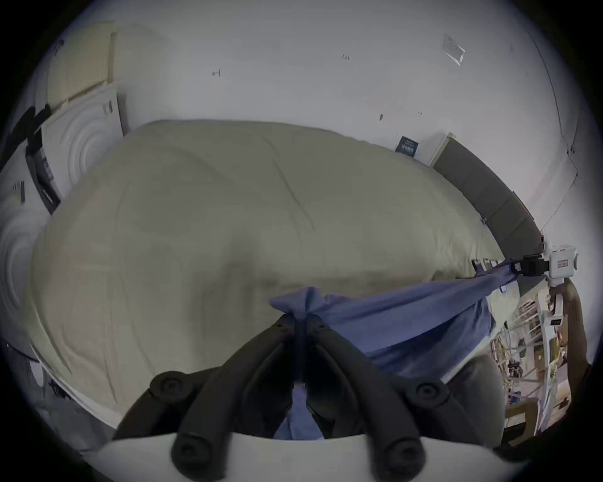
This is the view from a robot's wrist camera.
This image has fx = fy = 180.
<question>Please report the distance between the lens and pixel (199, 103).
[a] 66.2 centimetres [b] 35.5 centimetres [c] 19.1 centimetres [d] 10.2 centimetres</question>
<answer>a</answer>
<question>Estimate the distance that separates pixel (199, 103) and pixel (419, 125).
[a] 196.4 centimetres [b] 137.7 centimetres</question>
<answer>b</answer>
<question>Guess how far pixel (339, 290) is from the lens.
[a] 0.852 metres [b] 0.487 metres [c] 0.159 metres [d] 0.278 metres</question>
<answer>d</answer>
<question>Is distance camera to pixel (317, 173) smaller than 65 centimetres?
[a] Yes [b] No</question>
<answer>a</answer>
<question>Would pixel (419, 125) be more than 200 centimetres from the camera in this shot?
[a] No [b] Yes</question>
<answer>a</answer>
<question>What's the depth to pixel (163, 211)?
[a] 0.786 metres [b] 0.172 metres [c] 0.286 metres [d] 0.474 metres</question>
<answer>c</answer>
